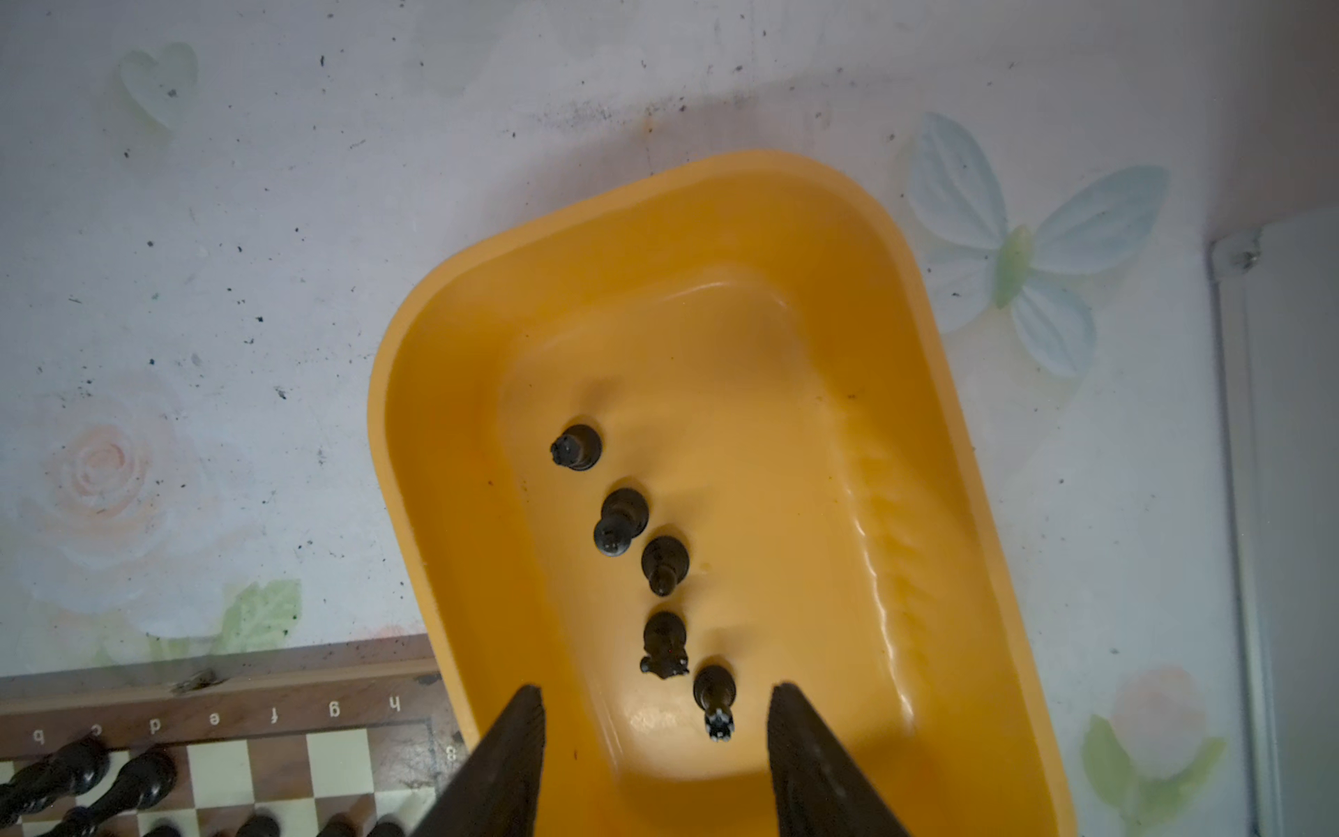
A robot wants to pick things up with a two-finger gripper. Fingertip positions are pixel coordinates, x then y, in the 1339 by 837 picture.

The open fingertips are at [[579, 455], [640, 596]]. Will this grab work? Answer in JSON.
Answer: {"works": false, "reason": "blocked"}

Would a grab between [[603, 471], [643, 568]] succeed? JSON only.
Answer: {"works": true}

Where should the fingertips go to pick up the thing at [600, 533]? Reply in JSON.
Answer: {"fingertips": [[579, 499], [660, 538]]}

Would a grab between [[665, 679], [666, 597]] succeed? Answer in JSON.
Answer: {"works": true}

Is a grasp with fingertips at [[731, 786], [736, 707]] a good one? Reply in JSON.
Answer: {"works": false, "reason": "misses"}

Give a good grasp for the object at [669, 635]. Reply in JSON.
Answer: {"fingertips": [[610, 658], [718, 626]]}

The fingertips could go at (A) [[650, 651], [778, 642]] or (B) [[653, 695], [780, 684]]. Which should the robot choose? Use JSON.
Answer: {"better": "B", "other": "misses"}

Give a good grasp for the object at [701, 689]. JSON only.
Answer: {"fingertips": [[672, 716], [754, 665]]}

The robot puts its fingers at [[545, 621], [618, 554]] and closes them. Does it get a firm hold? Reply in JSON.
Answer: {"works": false, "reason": "misses"}

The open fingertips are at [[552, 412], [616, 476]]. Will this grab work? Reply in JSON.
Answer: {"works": true}

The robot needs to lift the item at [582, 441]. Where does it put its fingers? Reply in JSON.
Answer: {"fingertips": [[548, 415], [617, 476]]}

